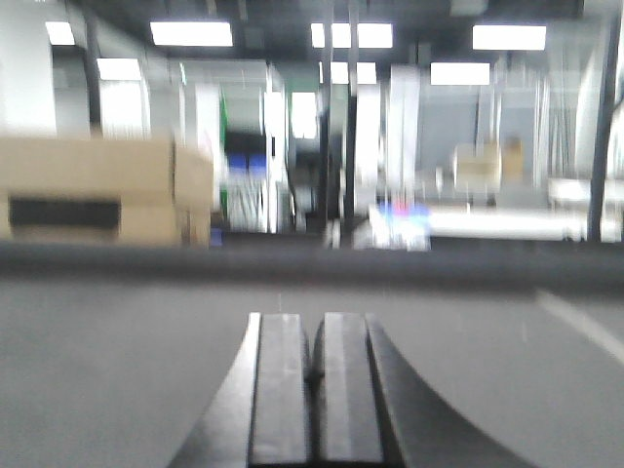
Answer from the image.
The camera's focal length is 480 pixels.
Distance of the surface at column 222, row 432 relative to the surface at column 514, row 393? No need to be exact. 0.54m
Is the surface at column 222, row 432 less than 0.2m away from where the picture was taken? Yes
Measure the straight-line distance from the surface at column 353, row 320 to the surface at column 434, row 296. No need to be exact. 0.82m
As seen in the photo, which lies farther from the camera: the surface at column 583, row 275 or the surface at column 353, row 320? The surface at column 583, row 275
Range to the surface at column 438, row 404? No need to be exact. 0.08m
